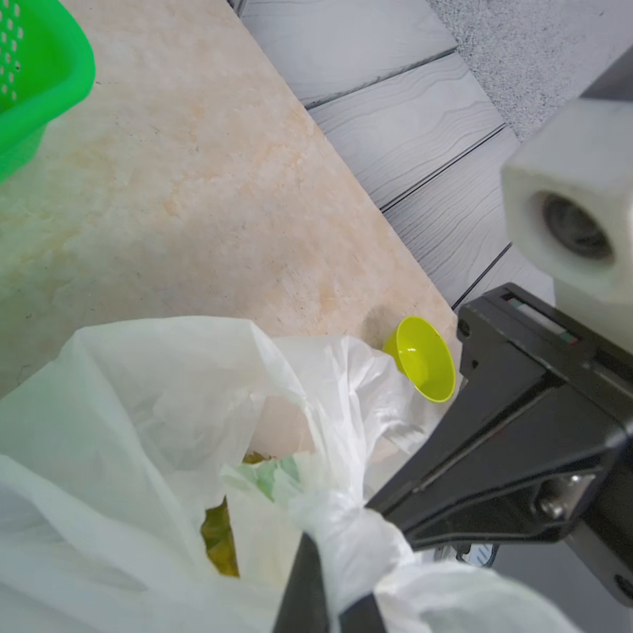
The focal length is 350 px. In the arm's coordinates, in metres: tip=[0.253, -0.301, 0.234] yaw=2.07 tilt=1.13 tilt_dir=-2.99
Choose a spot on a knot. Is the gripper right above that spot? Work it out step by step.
Knot: at (342, 527)
Where the gripper would land: (317, 536)
Error right in the picture ≈ -0.003 m
Error up in the picture ≈ 0.001 m
Picture right, in the arm's axes = (cos(yaw), sin(yaw)) = (cos(2.07), sin(2.07)) = (-0.479, 0.878)
Picture up, in the arm's axes = (-sin(yaw), cos(yaw)) = (-0.878, -0.479)
Move = error right × picture right + error up × picture up = -0.003 × (-0.479, 0.878) + 0.001 × (-0.878, -0.479) = (0.001, -0.003) m
Goal = tip + move = (0.253, -0.301) + (0.001, -0.003) = (0.254, -0.304) m
Distance to move = √(0.001² + (-0.003)²) = 0.003 m
Lined up (within 0.02 m)? 0.003 < 0.02, so yes
